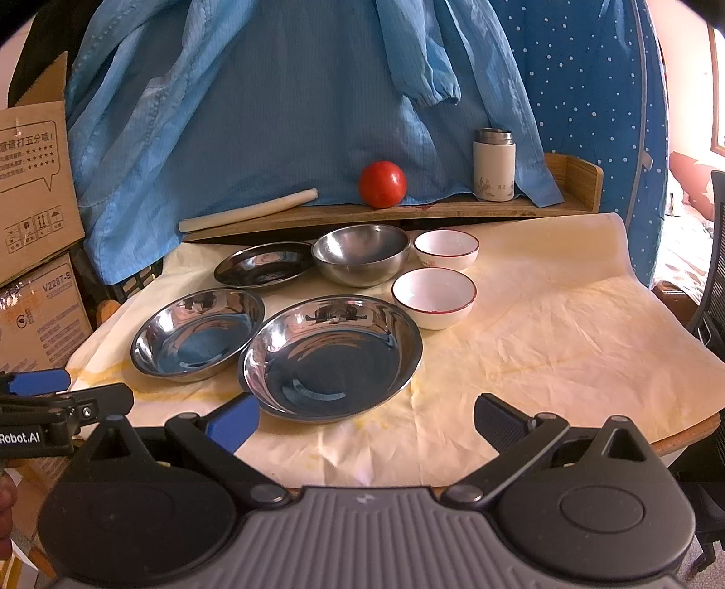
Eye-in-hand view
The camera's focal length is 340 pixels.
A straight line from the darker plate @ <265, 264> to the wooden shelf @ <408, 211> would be 23.5 cm long.
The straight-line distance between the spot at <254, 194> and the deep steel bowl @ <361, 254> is 22.9 cm.
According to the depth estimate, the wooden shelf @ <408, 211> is 46.5 cm from the camera.
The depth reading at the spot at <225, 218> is 49.8 cm.
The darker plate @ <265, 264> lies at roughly 51.7 cm from the camera.
